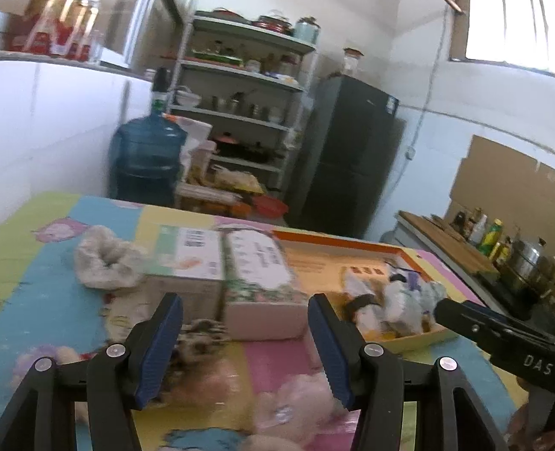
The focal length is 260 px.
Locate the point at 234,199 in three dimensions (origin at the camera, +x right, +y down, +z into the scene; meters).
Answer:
(-0.173, -0.104, 1.050)

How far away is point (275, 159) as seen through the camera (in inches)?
83.60

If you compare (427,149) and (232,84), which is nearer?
(427,149)

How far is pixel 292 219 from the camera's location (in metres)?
2.227

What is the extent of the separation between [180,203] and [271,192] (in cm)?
119.2

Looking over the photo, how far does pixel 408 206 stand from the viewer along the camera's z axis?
192.7 cm

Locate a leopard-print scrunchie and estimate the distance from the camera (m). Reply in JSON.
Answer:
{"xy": [201, 339], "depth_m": 0.152}

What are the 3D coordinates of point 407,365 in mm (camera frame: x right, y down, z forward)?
(45, 46, 73)

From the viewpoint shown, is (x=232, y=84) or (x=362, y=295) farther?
(x=232, y=84)

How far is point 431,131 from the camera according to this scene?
67.63 inches

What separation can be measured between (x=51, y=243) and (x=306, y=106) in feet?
7.472

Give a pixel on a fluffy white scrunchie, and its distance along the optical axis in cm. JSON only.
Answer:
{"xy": [105, 262], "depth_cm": 25.8}

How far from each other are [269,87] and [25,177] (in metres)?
2.100

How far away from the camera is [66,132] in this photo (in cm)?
44.0

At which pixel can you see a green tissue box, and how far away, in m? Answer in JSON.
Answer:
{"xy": [188, 267], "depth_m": 0.214}

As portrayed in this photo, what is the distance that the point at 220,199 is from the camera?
1.032 m

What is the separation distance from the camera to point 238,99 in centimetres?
201.1

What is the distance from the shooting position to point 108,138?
736 millimetres

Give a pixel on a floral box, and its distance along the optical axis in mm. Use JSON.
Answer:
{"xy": [259, 280], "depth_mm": 241}

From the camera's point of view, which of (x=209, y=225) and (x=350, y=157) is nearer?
(x=209, y=225)

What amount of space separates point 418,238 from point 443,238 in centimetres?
13.5
